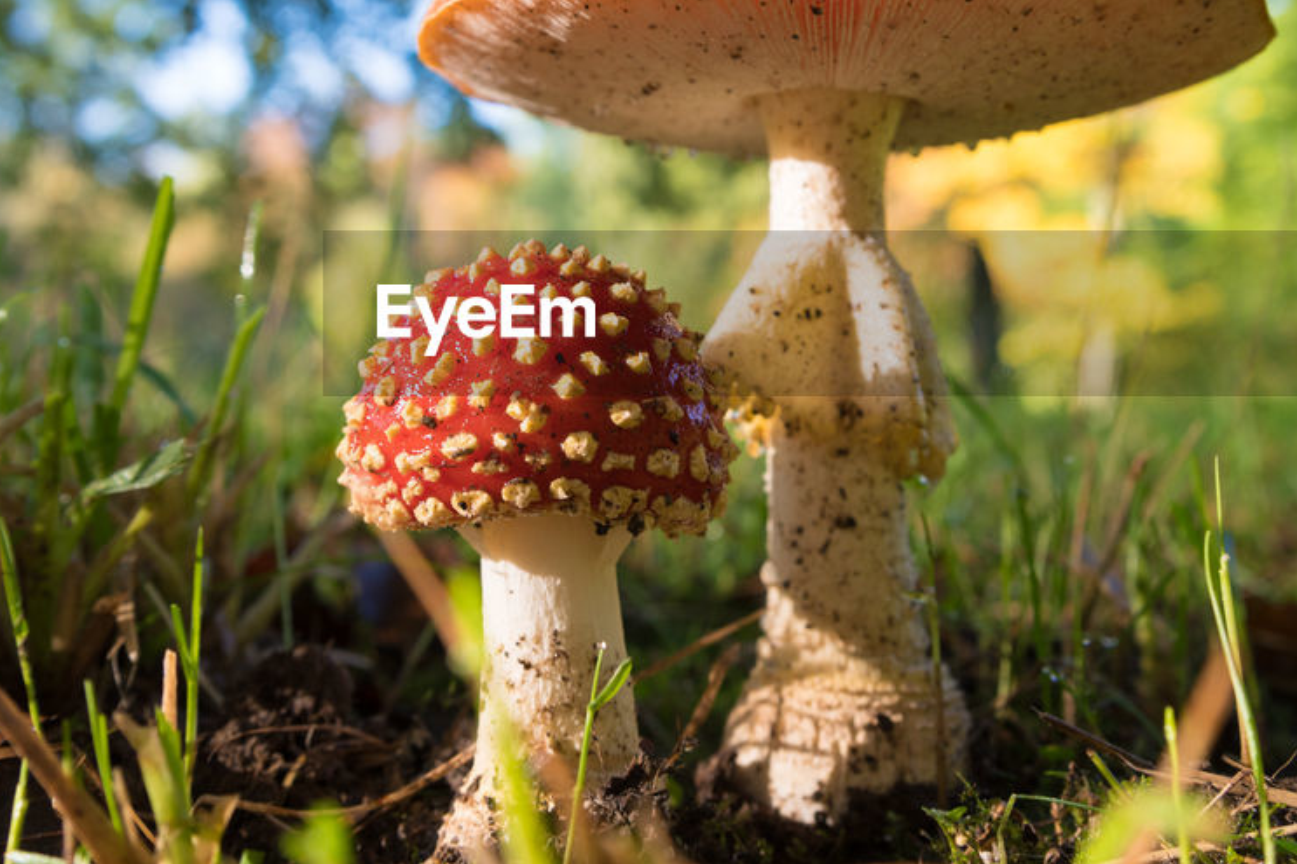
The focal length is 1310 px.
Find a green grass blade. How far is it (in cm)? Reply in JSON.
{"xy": [138, 318], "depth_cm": 20.7}
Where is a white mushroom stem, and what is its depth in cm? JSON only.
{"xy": [840, 473], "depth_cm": 22.6}
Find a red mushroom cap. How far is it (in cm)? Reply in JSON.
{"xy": [847, 13], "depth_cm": 19.8}
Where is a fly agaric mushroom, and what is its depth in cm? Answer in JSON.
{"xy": [828, 287], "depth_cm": 22.7}
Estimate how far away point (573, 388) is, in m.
0.179
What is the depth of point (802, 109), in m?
0.234
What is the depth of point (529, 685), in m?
0.199
